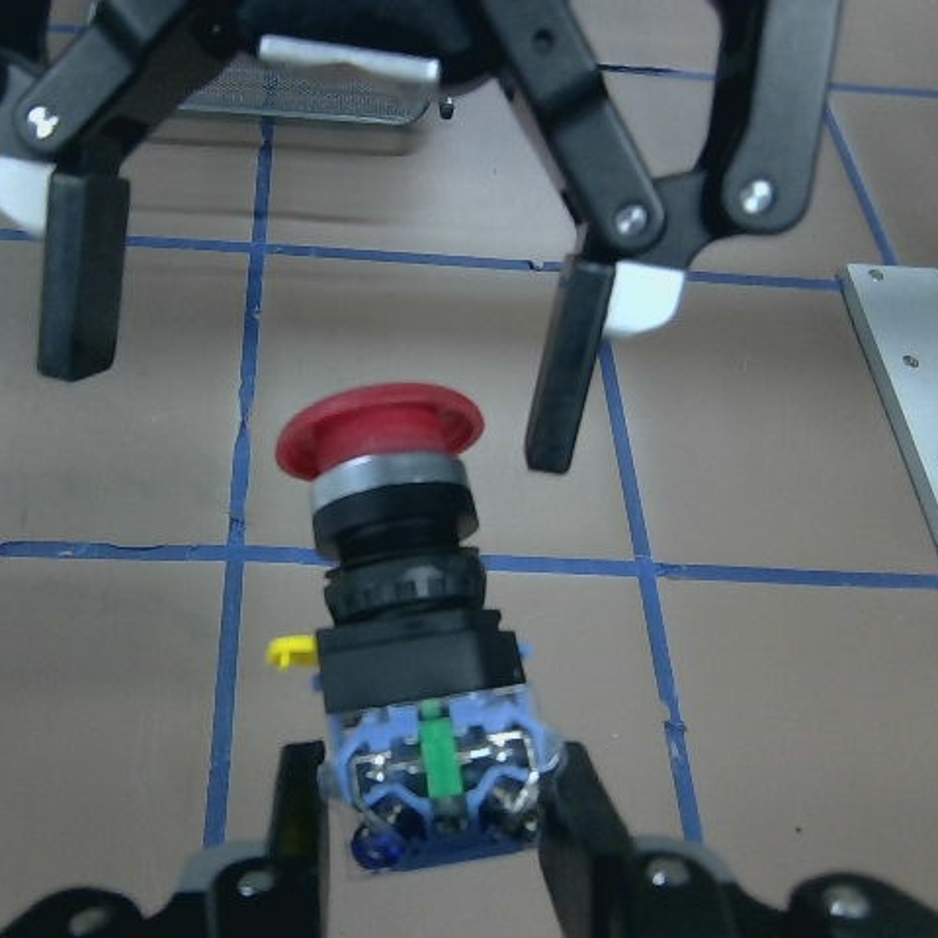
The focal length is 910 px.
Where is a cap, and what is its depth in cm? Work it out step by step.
Position in the image: (380, 425)
Endpoints: (275, 445), (477, 408)
Size in pixels = √((477 - 275)² + (445 - 408)²) = 205 px
Physical size ≈ 3.9 cm
Depth = focal length × physical size / size in pixels = 910 × 3.9 / 205 = 17.3 cm
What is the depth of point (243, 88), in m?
0.62
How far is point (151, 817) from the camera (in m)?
0.41
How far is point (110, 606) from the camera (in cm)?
45.3
